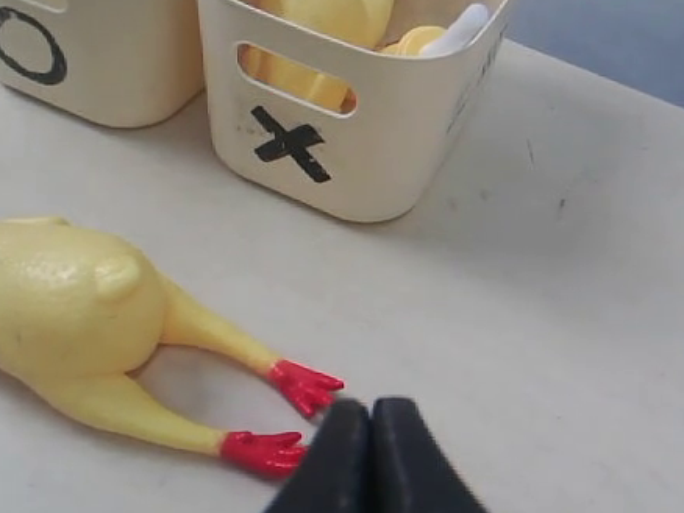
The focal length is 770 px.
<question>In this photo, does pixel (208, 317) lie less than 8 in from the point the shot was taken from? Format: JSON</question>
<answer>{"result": false}</answer>
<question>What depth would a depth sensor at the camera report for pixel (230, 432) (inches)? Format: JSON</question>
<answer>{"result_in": 15.6}</answer>
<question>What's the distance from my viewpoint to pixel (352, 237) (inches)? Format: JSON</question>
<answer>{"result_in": 20.2}</answer>
